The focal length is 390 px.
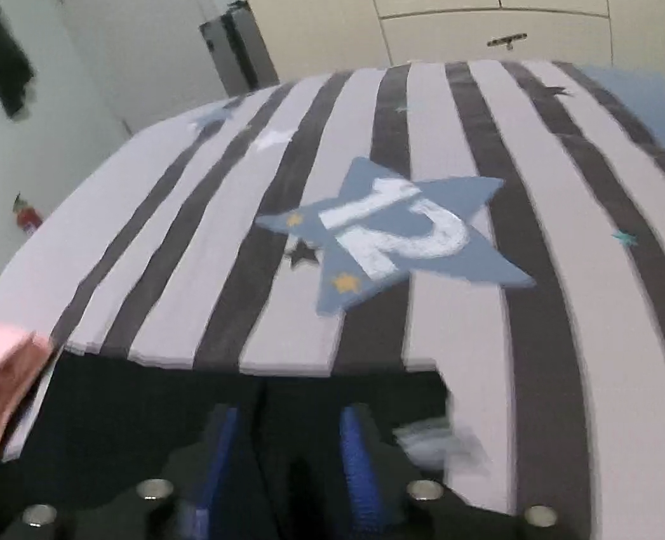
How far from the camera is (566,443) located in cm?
14.5

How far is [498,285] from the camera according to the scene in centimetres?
22.6

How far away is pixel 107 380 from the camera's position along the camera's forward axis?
0.242m

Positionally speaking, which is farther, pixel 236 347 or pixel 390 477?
pixel 236 347

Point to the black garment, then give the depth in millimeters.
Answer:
[161, 401], 218 millimeters

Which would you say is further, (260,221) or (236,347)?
(260,221)

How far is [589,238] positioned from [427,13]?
110.0 cm

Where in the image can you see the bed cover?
(606, 318)

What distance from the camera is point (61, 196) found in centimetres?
170.4

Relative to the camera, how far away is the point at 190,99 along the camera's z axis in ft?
6.213

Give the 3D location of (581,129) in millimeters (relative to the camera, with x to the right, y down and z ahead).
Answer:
(275, -160, 345)

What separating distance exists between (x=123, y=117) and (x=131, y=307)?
2247mm

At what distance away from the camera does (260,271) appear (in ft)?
0.957

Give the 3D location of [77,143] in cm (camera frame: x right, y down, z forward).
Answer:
(-139.9, -76.1, 178.4)

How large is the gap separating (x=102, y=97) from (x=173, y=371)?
2398 millimetres

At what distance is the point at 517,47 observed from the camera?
3.289ft

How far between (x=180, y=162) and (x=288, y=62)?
0.867 m

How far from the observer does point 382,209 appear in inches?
12.31

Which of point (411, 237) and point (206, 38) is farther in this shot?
point (206, 38)
